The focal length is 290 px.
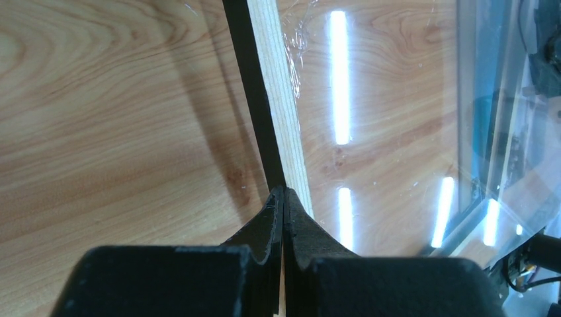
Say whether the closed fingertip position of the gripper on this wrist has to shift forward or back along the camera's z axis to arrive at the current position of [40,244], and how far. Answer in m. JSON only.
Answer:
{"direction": "back", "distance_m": 0.019}

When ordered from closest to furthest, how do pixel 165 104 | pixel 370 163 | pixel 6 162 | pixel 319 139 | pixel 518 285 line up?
1. pixel 6 162
2. pixel 165 104
3. pixel 319 139
4. pixel 370 163
5. pixel 518 285

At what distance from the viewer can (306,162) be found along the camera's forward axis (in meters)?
0.21

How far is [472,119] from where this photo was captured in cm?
35.5

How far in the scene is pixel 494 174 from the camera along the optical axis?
1.362 ft

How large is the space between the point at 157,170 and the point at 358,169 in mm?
163

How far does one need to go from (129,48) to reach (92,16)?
1.9 cm

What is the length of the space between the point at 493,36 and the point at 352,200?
0.30 metres

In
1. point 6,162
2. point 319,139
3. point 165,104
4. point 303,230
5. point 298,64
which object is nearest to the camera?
point 303,230

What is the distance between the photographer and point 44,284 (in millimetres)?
133

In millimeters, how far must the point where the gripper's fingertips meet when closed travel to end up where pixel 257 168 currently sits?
47

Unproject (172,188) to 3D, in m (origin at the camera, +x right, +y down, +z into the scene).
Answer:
(-0.064, 0.015, 0.161)

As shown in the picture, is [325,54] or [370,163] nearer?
[325,54]

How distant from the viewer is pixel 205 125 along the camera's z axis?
0.17 m

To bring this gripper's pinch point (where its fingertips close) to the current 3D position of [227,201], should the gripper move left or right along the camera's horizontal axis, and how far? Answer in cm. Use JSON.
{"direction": "left", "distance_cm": 3.6}

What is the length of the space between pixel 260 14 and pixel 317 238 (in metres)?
0.10

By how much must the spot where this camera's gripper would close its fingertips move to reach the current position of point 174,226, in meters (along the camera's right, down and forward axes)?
(-0.063, 0.021, 0.015)

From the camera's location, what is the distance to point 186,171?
0.16 m

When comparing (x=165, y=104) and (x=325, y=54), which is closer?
(x=165, y=104)

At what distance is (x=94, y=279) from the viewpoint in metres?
0.03

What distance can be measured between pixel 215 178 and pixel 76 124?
0.245 feet

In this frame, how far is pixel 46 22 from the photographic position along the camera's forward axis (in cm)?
12.1

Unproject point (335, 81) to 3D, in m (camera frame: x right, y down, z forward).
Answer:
(0.038, -0.062, 0.220)

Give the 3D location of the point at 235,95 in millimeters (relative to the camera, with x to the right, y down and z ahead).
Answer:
(-31, -40, 175)

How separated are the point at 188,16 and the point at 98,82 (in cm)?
5.8

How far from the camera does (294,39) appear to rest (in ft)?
0.64
